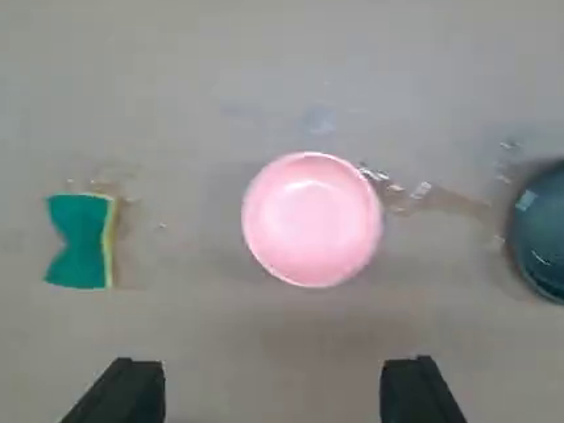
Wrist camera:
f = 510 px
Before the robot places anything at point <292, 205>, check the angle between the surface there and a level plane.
6°.

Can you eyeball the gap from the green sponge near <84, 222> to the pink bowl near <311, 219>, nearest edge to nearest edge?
14.4 cm.

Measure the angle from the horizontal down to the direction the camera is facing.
83°.

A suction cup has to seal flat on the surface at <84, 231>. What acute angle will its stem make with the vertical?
1°.

